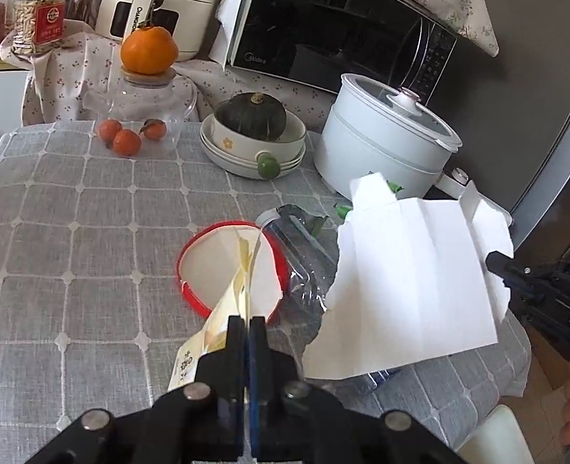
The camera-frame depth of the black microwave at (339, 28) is fifty-one centimetres.
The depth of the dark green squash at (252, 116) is forty-five centimetres.
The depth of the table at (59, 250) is twenty-seven centimetres.
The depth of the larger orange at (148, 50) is thirty-four centimetres.
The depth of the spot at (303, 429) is seven centimetres.
